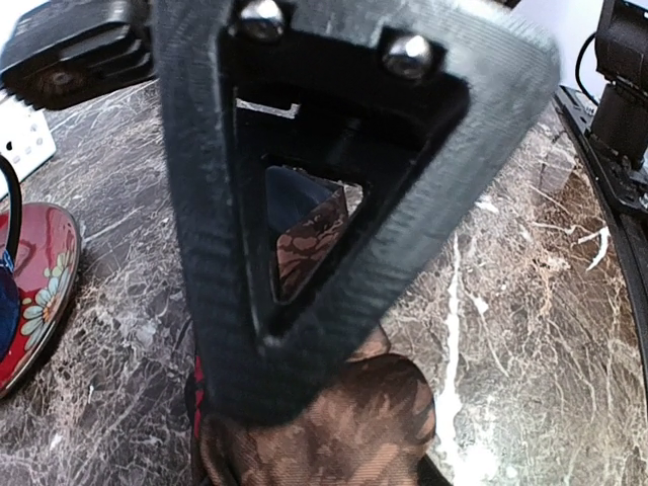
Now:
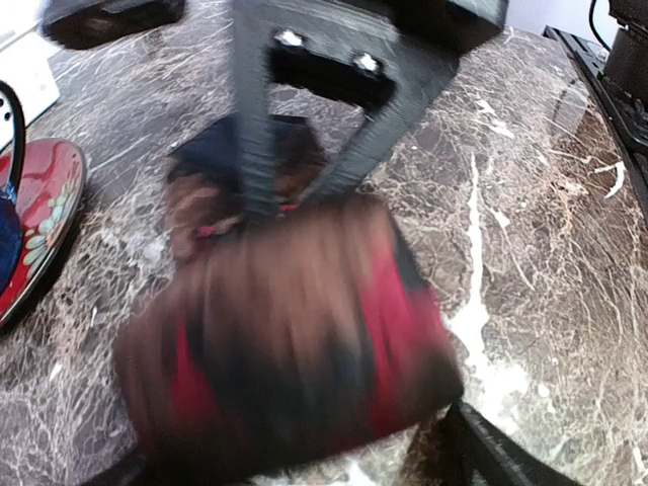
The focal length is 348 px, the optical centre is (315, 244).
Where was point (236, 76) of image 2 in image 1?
moved
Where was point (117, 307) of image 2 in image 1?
[113, 386]
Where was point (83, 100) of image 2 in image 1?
[79, 158]
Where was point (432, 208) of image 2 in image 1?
[413, 296]
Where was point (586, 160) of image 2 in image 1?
[570, 230]
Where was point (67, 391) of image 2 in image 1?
[67, 461]
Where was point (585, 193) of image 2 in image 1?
[567, 268]
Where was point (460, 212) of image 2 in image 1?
[439, 299]
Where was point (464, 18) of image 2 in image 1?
moved
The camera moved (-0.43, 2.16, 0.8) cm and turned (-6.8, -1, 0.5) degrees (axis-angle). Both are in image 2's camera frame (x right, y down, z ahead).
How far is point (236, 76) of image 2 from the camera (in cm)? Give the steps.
Match in image 1: it moved, so can't triangulate
Estimated depth ≈ 8.0 cm
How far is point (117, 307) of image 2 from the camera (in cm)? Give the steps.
Match in image 1: (113, 386)
Lens distortion: too large to triangulate
Estimated depth ≈ 12.5 cm
